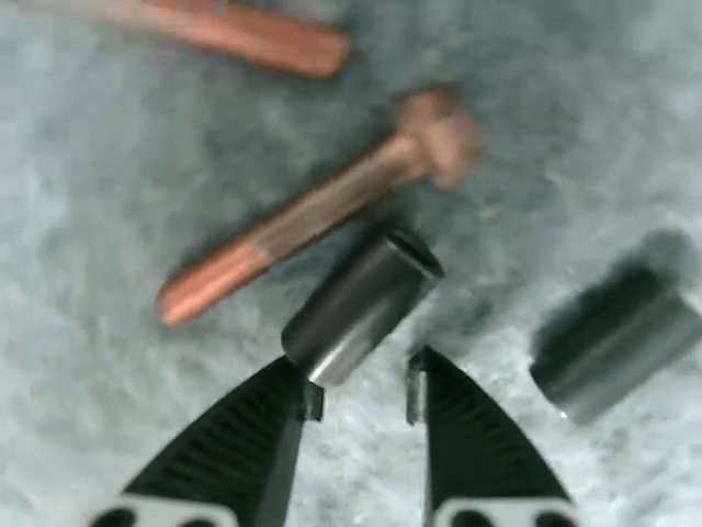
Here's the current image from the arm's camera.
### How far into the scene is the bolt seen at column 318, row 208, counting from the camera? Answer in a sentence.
From the lens, the bolt seen at column 318, row 208 is about 106 mm away.

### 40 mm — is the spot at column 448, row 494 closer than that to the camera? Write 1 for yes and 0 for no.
0

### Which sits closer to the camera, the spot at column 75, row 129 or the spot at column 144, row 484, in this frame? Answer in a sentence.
Of the spot at column 75, row 129 and the spot at column 144, row 484, nearest the camera position is the spot at column 144, row 484.

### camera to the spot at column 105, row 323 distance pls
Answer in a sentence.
The distance between the camera and the spot at column 105, row 323 comes out to 127 mm.

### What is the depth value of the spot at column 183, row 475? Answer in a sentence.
The estimated depth of the spot at column 183, row 475 from the camera is 80 mm.

